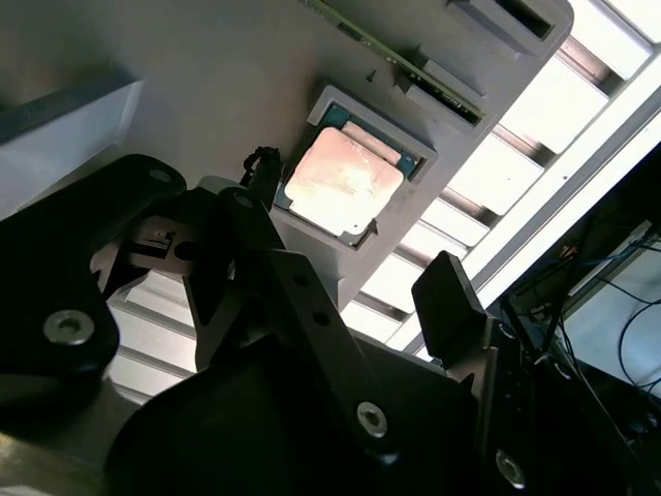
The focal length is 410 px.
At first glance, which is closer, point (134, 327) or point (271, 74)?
point (271, 74)

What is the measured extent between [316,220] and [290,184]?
0.022 metres

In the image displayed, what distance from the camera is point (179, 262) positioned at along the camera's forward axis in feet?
0.341

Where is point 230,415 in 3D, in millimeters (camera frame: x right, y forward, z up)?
(-15, 64, -27)

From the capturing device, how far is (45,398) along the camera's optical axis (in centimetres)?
5.6

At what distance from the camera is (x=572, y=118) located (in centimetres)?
18.8

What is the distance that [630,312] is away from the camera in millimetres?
1177

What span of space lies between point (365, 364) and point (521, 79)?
6.03 inches

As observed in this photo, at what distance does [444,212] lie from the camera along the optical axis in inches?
8.43

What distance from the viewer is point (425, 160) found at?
180mm

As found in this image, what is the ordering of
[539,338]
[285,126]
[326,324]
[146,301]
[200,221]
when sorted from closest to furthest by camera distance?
1. [326,324]
2. [200,221]
3. [285,126]
4. [146,301]
5. [539,338]

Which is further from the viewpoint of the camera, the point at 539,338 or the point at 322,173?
the point at 539,338

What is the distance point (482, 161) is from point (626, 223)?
116.8 cm

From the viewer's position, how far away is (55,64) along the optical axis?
0.561ft

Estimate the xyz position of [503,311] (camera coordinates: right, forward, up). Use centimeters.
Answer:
(50.5, 118.2, -19.3)

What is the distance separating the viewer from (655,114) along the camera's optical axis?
0.186 m

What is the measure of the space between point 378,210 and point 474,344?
0.284ft

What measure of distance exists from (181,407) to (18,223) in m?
0.046

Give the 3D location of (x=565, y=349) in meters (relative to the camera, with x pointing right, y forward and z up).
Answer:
(0.634, 1.087, -0.281)

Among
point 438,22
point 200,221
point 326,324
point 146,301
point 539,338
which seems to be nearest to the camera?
point 326,324

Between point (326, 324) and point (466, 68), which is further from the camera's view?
point (466, 68)

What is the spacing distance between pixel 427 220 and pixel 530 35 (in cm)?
9.9

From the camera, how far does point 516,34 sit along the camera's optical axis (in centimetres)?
14.2
